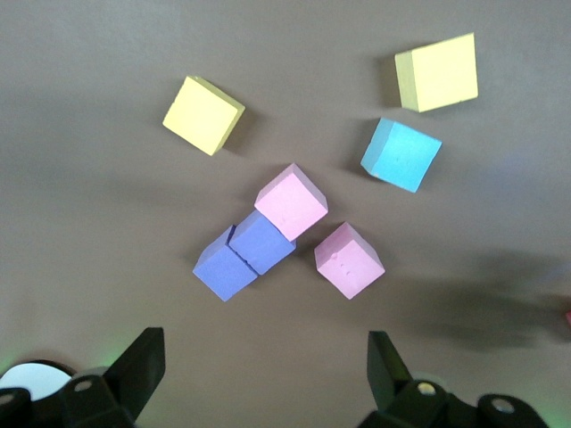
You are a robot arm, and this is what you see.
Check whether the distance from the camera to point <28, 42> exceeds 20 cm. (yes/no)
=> Yes.
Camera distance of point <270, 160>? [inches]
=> It's roughly 17.5 in from the lens.
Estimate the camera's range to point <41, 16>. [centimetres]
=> The depth is 39.2 cm.
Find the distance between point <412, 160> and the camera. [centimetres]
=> 38.0 cm, roughly.
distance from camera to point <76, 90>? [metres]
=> 0.418 m.
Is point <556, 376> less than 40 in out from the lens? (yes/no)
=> Yes.
